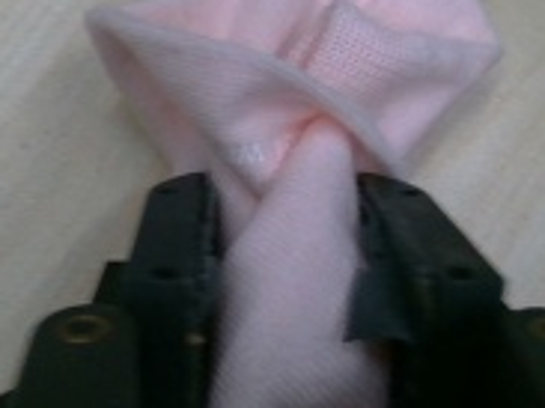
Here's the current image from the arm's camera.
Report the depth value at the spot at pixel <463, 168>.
126 millimetres
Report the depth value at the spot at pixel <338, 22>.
95 millimetres
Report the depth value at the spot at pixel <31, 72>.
115 millimetres
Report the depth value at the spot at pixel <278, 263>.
86 millimetres
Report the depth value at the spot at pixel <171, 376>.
73 millimetres
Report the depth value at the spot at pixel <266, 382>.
81 millimetres
